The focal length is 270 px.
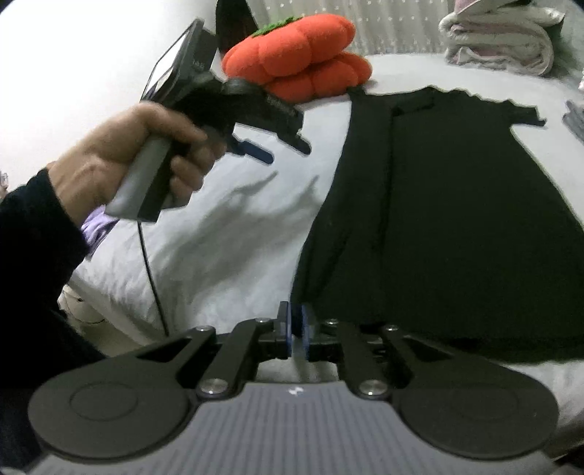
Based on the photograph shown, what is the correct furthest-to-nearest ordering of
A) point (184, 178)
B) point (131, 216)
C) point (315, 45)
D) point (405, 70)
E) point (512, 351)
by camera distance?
point (405, 70) > point (315, 45) > point (184, 178) > point (131, 216) > point (512, 351)

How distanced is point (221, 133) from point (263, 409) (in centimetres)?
24.9

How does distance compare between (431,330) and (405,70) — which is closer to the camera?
(431,330)

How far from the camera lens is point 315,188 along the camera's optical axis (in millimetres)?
300

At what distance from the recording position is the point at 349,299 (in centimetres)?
17.2

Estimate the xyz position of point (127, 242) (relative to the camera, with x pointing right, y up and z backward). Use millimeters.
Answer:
(-231, 1, -324)

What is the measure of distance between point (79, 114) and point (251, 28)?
180.8 centimetres

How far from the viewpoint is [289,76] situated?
1.955 ft

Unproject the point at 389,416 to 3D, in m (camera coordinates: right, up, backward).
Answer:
(0.020, -0.036, -0.046)

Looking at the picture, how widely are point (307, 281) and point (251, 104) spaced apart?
159 millimetres

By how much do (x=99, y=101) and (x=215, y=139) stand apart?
1.740 meters

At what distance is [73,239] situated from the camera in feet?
0.507

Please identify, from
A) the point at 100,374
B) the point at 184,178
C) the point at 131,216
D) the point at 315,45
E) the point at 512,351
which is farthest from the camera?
the point at 315,45

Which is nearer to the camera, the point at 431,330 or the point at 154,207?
the point at 431,330

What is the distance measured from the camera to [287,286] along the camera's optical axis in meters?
0.205

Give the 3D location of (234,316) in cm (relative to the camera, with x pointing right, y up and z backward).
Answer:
(-4.6, -5.6, -19.6)

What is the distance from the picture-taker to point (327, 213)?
0.248 metres

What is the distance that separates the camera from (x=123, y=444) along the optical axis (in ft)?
0.106

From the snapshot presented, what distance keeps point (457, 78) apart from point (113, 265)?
3.091ft

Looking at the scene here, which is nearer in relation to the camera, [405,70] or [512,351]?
[512,351]

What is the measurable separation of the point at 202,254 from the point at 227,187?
0.131 metres

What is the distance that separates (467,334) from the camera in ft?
0.437

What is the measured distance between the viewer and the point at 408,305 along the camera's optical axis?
0.162 meters
